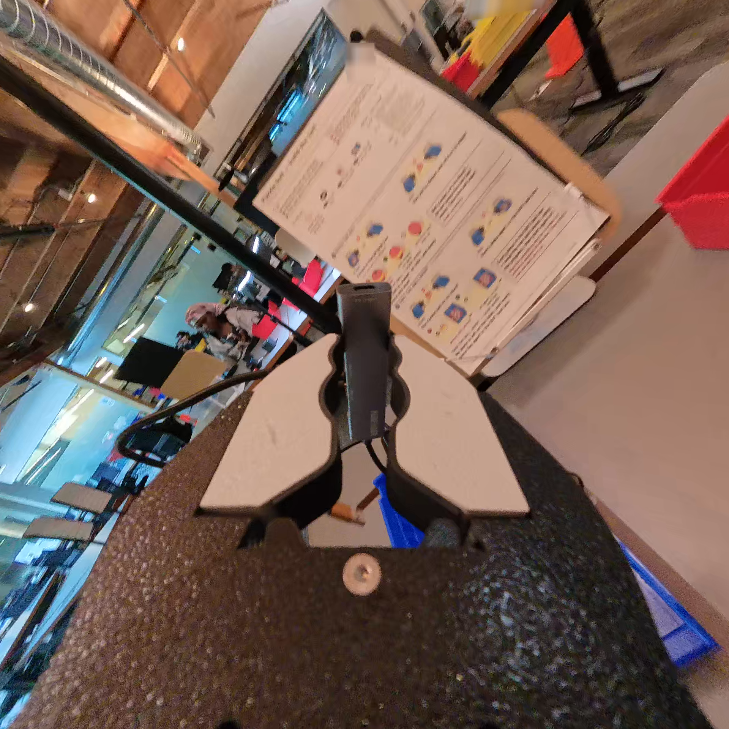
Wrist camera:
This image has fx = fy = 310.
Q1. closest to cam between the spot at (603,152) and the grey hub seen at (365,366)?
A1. grey hub seen at (365,366)

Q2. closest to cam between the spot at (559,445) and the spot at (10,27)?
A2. spot at (559,445)

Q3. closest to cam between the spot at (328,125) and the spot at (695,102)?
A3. spot at (328,125)

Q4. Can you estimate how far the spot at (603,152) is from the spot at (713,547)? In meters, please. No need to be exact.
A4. 2.22

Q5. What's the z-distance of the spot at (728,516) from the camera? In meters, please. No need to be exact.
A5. 0.28

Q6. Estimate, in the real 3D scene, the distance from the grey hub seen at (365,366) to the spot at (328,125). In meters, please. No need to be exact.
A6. 0.49

